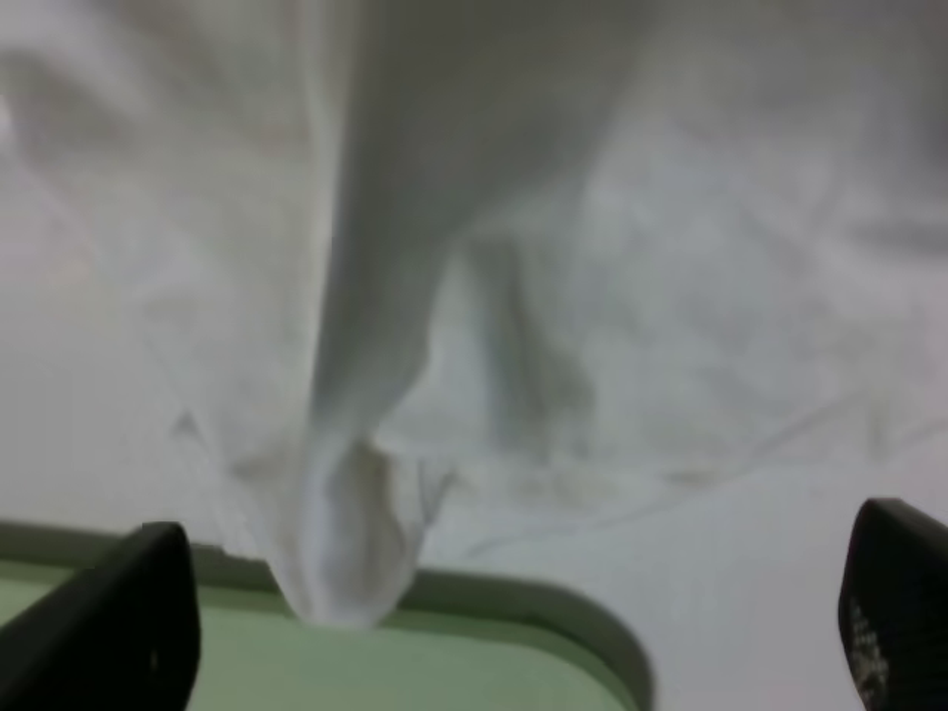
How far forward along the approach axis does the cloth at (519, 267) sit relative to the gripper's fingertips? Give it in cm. The cloth at (519, 267) is 8cm ahead.
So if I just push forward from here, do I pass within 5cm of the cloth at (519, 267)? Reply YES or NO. YES
